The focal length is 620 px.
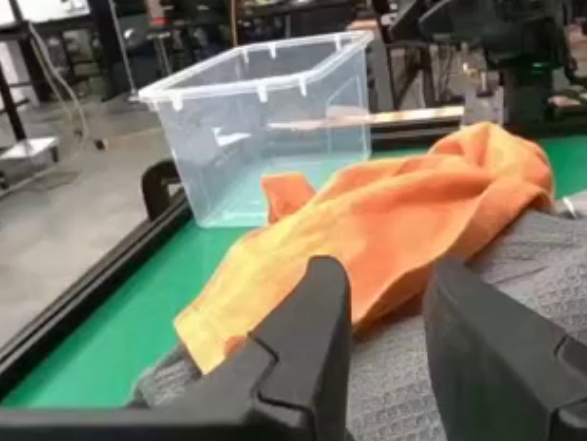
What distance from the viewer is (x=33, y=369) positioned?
467 mm

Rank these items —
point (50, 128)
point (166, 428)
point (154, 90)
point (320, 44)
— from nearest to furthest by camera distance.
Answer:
point (166, 428), point (154, 90), point (320, 44), point (50, 128)

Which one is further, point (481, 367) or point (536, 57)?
point (536, 57)

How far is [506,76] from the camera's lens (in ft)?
2.330

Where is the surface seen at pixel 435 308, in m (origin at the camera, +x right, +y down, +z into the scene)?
(0.022, 0.013, 0.094)

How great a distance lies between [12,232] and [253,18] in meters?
2.331

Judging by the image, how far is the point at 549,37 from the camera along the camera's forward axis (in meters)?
0.653

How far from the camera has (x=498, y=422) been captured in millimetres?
71

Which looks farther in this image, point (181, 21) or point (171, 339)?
point (181, 21)

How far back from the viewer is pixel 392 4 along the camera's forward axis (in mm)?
599

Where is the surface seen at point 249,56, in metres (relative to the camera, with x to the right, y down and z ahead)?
(-0.056, -0.216, 0.798)

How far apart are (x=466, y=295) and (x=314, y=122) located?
1.587 ft

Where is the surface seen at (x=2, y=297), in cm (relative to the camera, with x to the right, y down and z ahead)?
(-122.9, 32.2, 269.5)

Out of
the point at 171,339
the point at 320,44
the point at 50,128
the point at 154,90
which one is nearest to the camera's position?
the point at 171,339

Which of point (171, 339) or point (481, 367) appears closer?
point (481, 367)

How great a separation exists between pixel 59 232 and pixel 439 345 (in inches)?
135.58

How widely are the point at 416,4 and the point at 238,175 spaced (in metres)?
0.238

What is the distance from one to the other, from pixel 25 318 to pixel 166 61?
3168mm

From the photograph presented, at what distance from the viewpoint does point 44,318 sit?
504 millimetres

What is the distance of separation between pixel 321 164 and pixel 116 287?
8.55 inches

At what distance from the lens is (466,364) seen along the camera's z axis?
0.264ft

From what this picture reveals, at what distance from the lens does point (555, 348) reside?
70 mm

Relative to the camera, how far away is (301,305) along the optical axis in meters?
0.086
